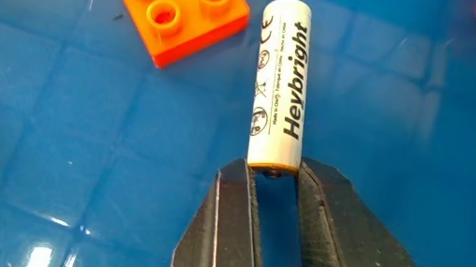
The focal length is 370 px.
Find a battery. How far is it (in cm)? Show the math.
Pixel: (279, 81)
Opposite edges: (256, 83), (305, 87)
Size in the image = sqrt((305 - 256)**2 + (87 - 83)**2) = 49 px
Real size ~ 1.4 cm
Distance from the camera = focal length * real size / size in the image = 370 * 1.4 / 49 = 10.6 cm
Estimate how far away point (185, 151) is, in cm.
11.3
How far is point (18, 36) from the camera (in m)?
0.122
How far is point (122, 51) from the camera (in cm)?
12.1
